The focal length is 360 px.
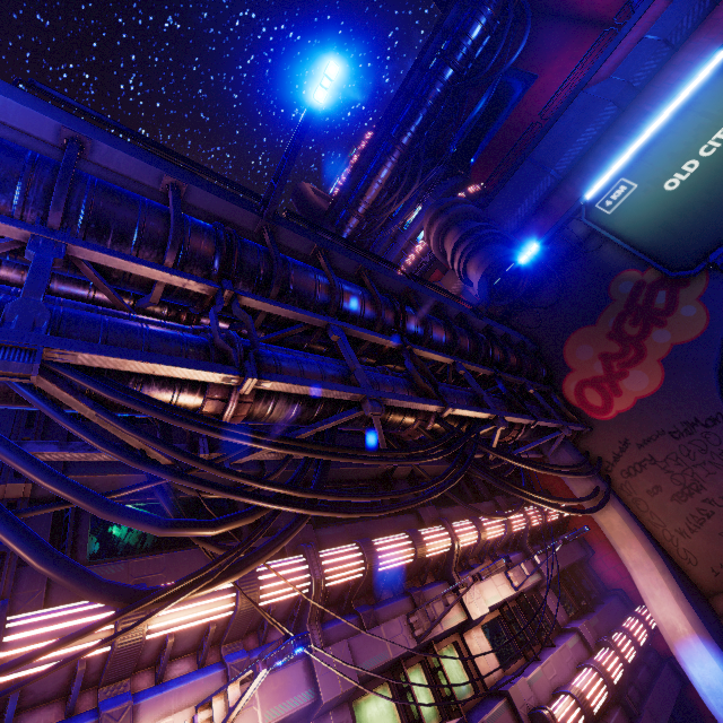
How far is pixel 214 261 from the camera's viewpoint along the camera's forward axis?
675 centimetres

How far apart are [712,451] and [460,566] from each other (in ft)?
32.8

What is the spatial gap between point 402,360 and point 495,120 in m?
36.1

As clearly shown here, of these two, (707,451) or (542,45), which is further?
(542,45)

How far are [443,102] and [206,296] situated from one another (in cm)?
4101

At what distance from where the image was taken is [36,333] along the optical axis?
3.85m

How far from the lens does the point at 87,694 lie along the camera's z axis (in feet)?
17.6

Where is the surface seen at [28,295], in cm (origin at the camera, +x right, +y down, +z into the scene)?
(-377, -75, 410)

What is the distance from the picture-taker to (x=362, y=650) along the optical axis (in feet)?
25.1

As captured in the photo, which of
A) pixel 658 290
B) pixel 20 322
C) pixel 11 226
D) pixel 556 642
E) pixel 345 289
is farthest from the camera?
pixel 658 290

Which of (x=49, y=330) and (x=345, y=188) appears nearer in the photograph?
(x=49, y=330)

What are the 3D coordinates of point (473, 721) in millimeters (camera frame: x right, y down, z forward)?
(2507, 8025, 8062)

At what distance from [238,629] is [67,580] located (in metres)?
4.41

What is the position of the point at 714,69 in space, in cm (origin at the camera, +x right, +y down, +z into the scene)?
(1376, -1138, 1409)

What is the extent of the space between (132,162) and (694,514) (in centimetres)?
1953

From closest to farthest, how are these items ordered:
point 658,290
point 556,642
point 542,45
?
point 556,642 → point 658,290 → point 542,45

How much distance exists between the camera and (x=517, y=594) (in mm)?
12086

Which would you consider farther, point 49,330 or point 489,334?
point 489,334

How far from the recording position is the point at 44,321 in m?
4.04

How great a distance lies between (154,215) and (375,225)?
41.6 m

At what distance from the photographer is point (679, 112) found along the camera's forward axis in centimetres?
1481

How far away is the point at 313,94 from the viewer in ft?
23.8

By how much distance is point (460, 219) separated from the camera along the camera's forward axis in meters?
19.6
